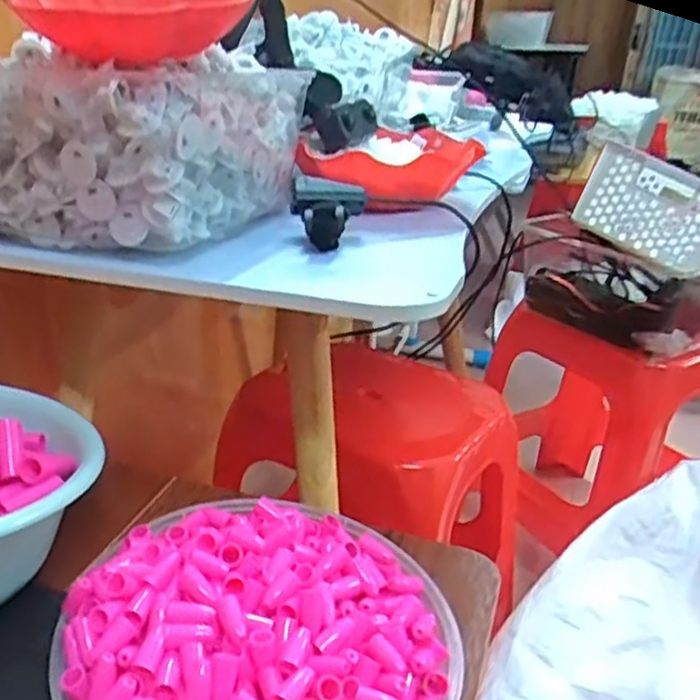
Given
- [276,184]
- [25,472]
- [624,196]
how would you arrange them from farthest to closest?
[624,196] > [276,184] > [25,472]

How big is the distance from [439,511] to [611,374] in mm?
384

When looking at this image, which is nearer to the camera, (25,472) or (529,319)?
(25,472)

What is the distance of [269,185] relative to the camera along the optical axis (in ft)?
2.362

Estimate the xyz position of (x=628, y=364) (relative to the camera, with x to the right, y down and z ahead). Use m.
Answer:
(0.391, 0.022, 1.045)

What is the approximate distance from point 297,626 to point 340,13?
859 mm

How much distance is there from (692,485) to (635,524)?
108 mm

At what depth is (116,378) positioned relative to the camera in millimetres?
1568

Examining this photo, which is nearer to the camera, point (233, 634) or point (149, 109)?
point (233, 634)

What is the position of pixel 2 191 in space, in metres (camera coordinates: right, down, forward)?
(-0.292, -0.133, 0.590)

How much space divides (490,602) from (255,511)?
18.2cm

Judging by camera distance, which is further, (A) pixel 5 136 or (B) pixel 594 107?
(B) pixel 594 107

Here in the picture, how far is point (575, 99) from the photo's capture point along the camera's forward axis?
78.64 inches

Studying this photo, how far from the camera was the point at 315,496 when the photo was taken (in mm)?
656

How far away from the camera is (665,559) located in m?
1.009

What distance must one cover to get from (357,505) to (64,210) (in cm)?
47.6

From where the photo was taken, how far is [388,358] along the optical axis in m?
0.976

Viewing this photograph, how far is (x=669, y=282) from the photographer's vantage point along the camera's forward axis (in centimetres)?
101.4

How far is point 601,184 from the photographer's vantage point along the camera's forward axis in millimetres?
964

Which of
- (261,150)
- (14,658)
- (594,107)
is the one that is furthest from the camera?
(594,107)

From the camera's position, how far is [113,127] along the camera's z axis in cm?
53.4

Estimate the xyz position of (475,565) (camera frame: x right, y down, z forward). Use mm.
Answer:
(94, 163, 536)

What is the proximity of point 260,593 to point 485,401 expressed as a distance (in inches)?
23.06
